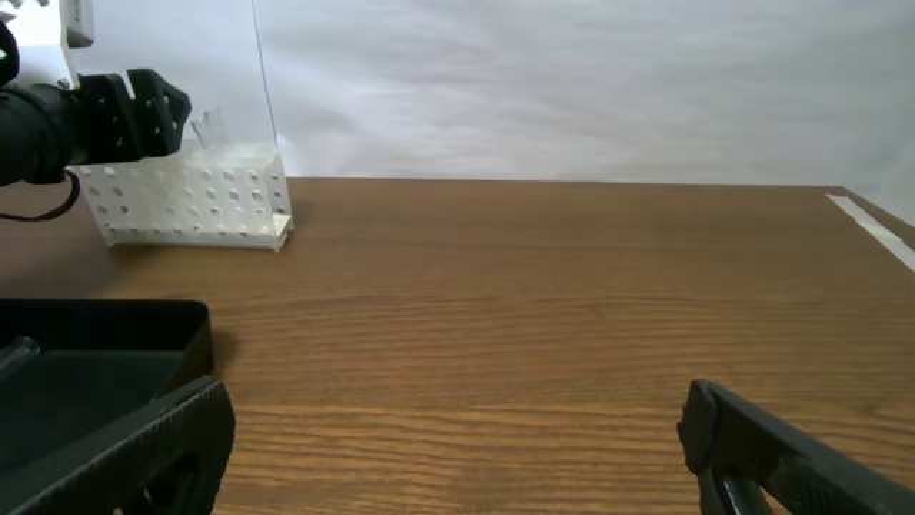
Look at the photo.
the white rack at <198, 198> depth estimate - 44.3 centimetres
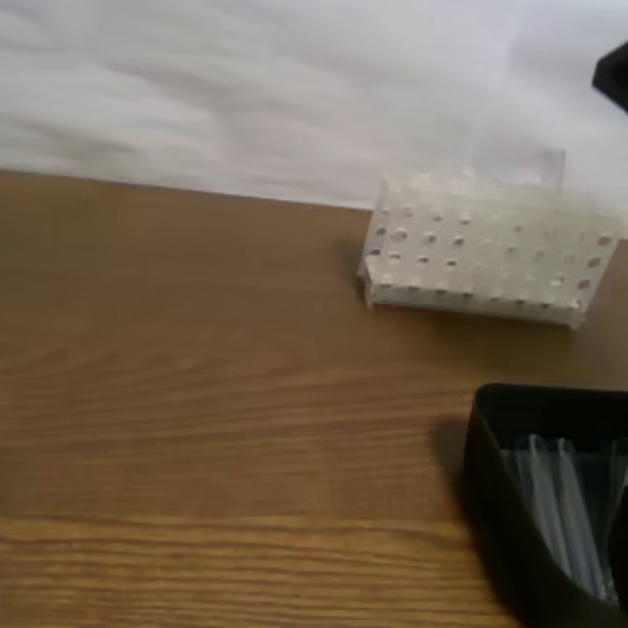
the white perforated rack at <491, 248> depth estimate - 49.1 centimetres
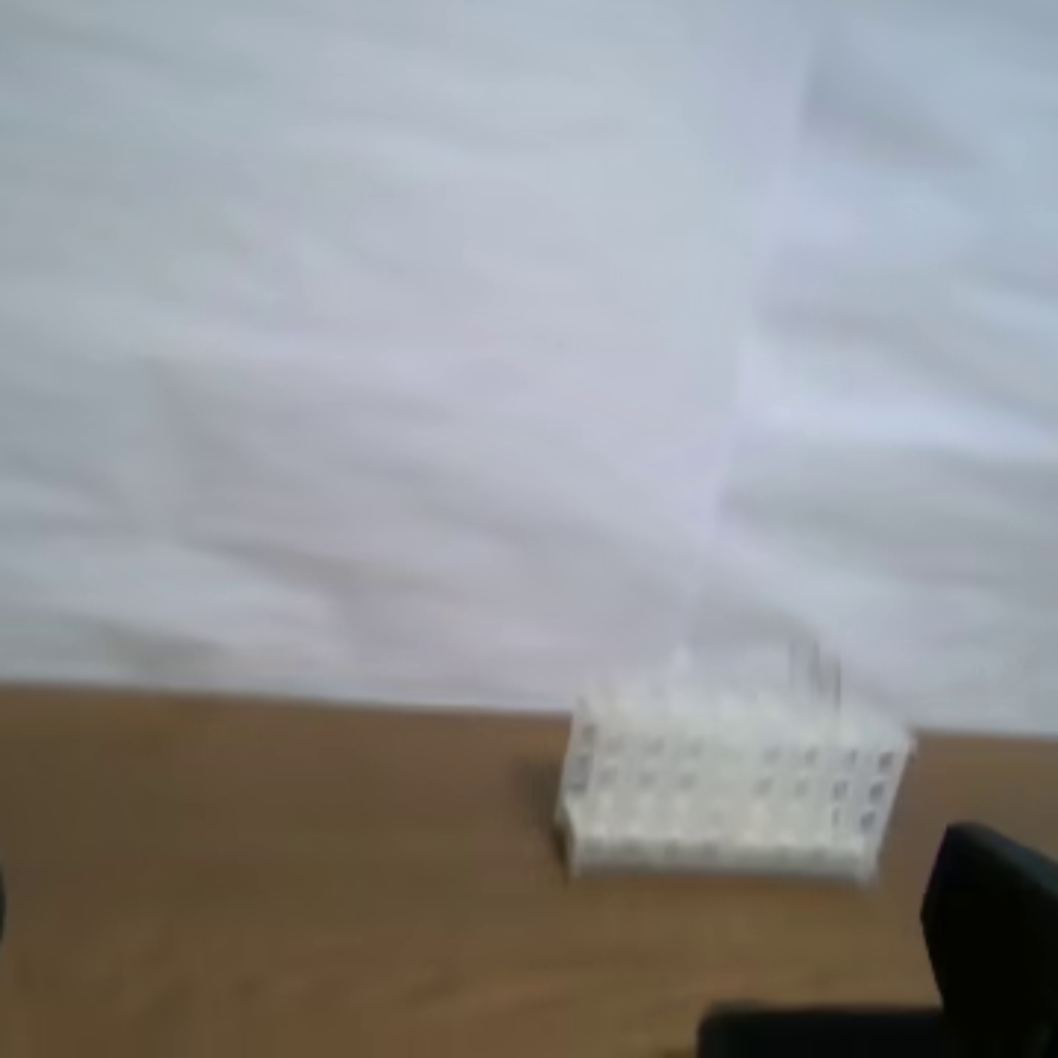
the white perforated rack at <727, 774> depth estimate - 51.3 centimetres
